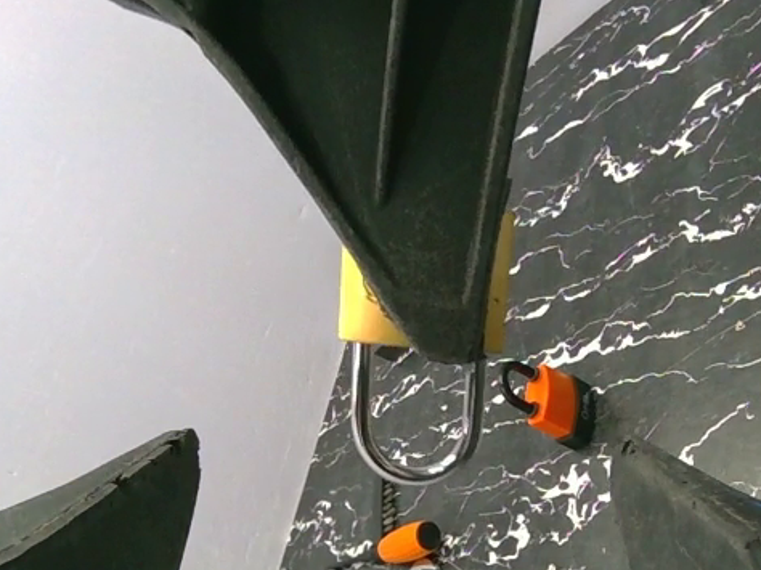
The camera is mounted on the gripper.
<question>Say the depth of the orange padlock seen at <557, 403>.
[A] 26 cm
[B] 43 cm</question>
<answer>[B]</answer>
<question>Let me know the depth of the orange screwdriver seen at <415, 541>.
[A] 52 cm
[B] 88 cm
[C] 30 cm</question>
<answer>[A]</answer>
